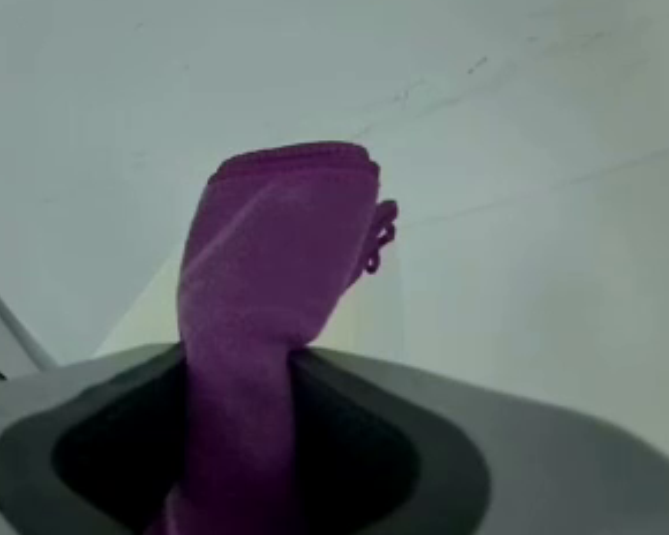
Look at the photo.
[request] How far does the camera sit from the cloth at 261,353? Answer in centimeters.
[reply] roughly 10.4 centimeters
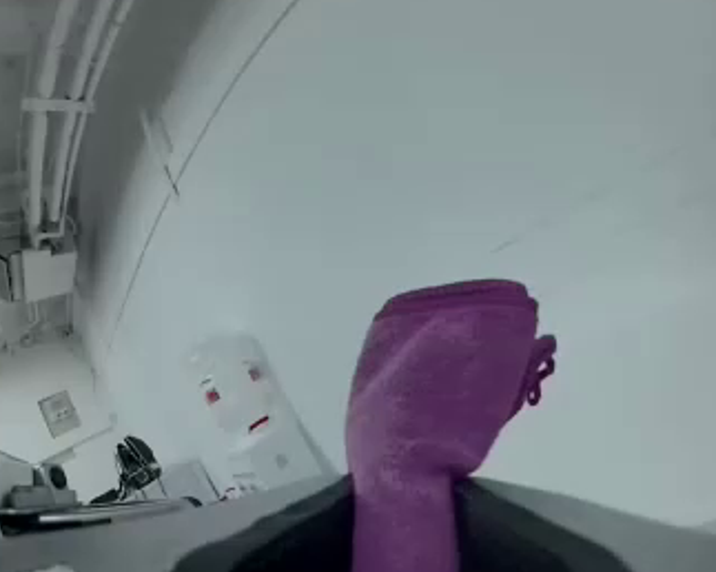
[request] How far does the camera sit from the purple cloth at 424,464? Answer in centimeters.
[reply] roughly 9.1 centimeters
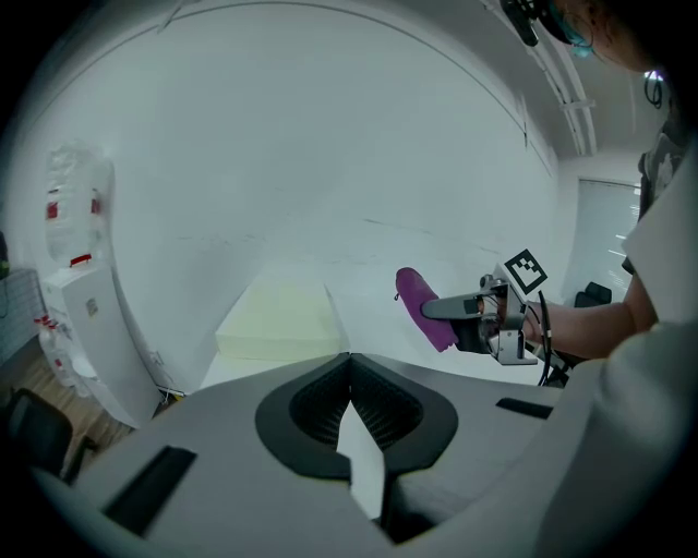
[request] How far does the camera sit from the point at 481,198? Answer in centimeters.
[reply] roughly 71.0 centimeters
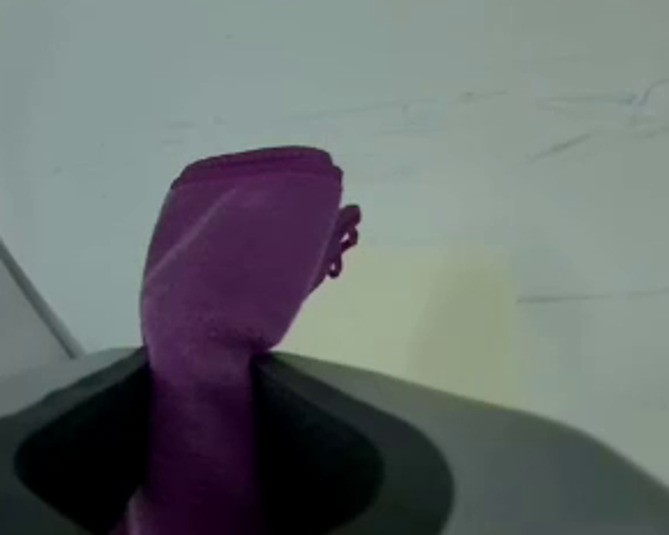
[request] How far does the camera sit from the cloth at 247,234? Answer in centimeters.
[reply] roughly 10.8 centimeters
